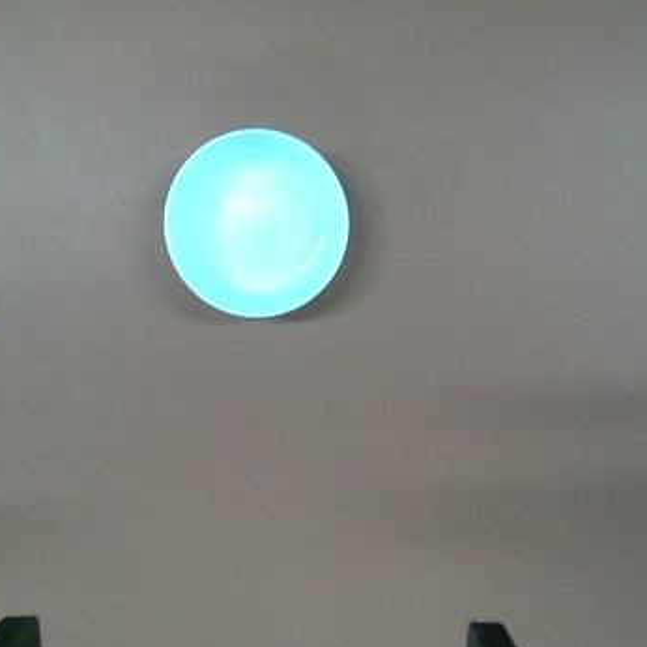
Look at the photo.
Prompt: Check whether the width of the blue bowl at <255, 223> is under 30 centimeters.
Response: Yes

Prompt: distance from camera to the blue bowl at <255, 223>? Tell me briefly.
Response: 50.4 centimeters from the camera.

